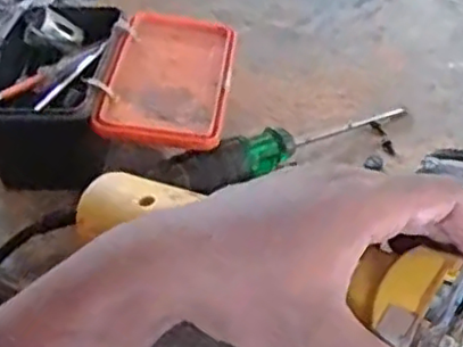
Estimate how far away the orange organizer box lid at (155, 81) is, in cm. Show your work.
Edges: (178, 15), (155, 148)
Physical size ≈ 9.0 cm
Apparent size = √((178 - 155)² + (148 - 15)²) = 135 px
Focal length ≈ 710 px
Depth = focal length × physical size / apparent size = 710 × 9.0 / 135 = 47.3 cm
